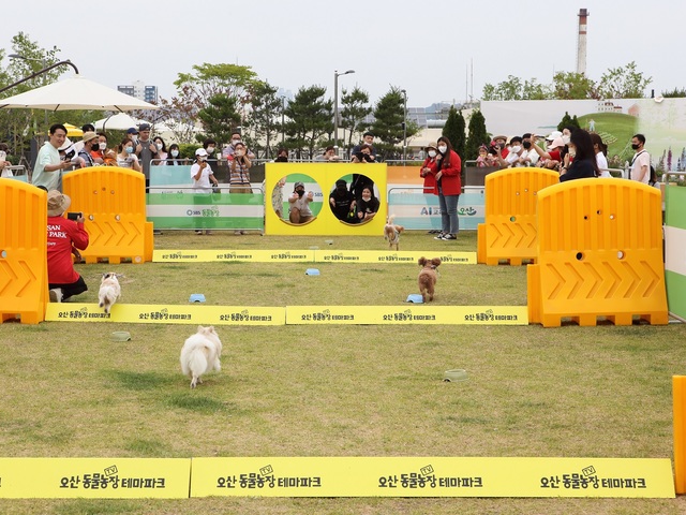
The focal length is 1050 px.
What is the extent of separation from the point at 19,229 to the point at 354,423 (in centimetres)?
541

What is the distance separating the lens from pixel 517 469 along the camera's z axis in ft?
18.3

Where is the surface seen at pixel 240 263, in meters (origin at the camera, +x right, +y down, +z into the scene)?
(-1.63, 0.09, 16.66)

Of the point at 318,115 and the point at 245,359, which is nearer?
the point at 245,359

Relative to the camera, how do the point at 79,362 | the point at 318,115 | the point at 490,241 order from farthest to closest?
the point at 318,115 > the point at 490,241 > the point at 79,362

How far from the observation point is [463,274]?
49.9 feet

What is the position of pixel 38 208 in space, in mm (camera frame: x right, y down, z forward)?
(-3139, -502, 10779)

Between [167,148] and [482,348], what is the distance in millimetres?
22693

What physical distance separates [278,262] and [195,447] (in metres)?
10.6

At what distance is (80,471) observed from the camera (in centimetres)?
548

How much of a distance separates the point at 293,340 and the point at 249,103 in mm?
61490

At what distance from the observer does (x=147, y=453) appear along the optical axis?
605 cm

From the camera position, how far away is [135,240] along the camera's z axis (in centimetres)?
1660

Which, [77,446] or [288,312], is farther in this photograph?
[288,312]

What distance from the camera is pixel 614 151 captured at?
158 ft

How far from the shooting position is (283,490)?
5.40 m

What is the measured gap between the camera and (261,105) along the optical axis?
7058 cm

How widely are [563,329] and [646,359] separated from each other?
1599 mm

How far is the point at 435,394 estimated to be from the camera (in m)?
7.66

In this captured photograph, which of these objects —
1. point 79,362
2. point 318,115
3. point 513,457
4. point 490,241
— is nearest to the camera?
point 513,457

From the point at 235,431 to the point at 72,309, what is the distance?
16.2 feet

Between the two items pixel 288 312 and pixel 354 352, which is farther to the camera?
pixel 288 312

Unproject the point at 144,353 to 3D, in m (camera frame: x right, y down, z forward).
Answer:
(-1.74, 0.84, 9.17)
